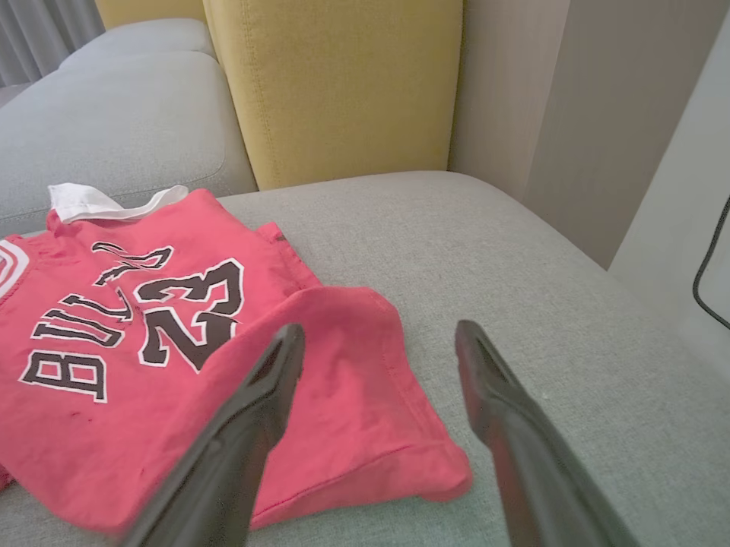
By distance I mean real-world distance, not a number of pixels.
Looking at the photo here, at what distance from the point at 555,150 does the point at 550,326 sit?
0.316 m

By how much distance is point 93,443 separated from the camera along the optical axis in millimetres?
188

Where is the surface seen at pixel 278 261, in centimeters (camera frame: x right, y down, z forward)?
(-5.9, -0.8, 26.0)

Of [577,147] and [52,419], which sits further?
[577,147]

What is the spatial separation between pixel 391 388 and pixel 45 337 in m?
0.228

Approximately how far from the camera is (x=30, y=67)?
2.893 m

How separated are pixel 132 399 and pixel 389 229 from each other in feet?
0.814

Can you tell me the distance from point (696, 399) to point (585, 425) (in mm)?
86

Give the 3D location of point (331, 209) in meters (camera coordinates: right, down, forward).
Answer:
(-0.035, -0.067, 0.400)

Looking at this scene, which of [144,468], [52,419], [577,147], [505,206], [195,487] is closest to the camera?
[195,487]

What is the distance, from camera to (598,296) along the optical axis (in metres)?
0.293

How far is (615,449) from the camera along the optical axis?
0.642ft

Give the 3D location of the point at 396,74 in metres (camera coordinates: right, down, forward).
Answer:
(0.042, -0.265, 0.519)

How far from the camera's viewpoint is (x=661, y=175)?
57.0 centimetres

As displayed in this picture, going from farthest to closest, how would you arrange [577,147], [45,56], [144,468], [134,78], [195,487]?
1. [45,56]
2. [134,78]
3. [577,147]
4. [144,468]
5. [195,487]

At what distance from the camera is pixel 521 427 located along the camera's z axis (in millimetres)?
72

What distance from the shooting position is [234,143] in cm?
72.5

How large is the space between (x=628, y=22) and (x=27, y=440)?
2.078 ft

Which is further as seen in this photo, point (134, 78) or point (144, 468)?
point (134, 78)

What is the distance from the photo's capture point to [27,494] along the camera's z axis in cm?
17.8

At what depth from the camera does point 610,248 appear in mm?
654

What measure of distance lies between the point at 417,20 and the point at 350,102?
128 mm

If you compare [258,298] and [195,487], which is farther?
[258,298]
